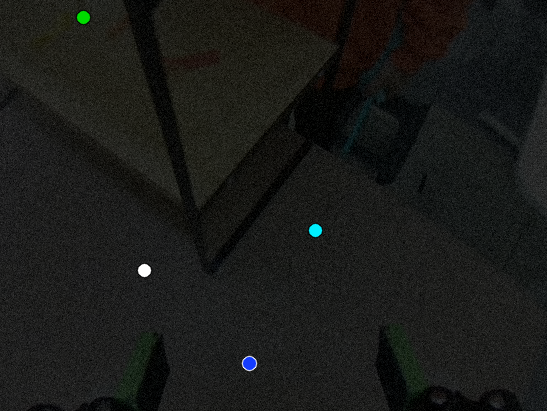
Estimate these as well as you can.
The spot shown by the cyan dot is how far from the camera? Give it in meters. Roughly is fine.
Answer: The spot shown by the cyan dot sits about 0.43 metres away.
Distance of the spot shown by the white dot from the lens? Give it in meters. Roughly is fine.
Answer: Approximately 0.41 metres.
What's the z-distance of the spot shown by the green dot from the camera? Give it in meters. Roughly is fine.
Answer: It's about 0.35 metres away.
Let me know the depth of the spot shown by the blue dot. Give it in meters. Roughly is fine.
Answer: 0.37 metres from the camera.
